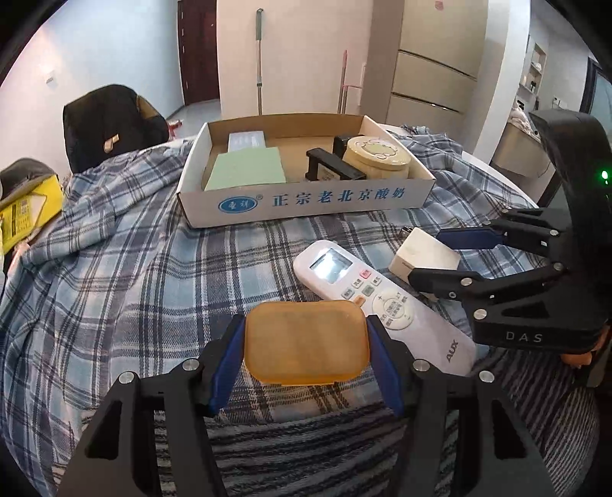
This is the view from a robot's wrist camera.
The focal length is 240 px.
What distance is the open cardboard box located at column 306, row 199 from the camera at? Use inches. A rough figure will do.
8 inches
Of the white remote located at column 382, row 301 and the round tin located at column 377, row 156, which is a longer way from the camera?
the round tin
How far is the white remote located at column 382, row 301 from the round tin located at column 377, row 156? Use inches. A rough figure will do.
5 inches
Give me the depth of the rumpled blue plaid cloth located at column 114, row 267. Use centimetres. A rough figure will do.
17 centimetres
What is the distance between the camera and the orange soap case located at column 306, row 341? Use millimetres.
103 millimetres
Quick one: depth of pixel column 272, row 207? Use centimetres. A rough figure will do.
19 centimetres
